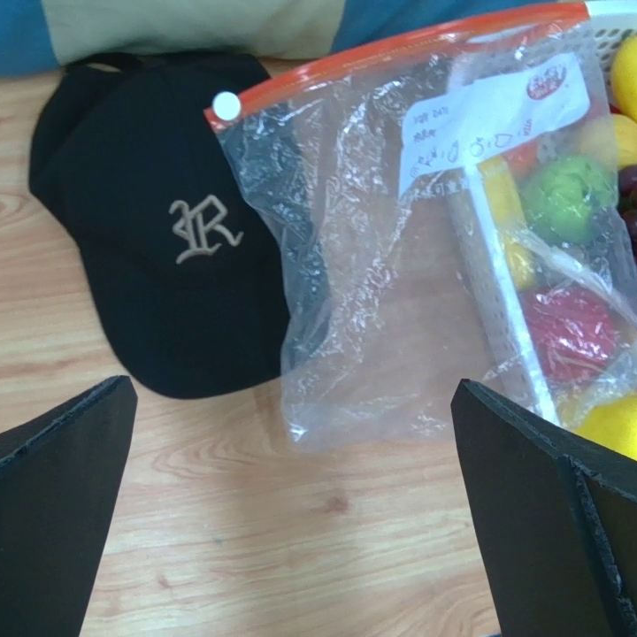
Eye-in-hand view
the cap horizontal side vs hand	left
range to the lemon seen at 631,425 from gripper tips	10.7 inches
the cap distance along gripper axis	8.3 inches
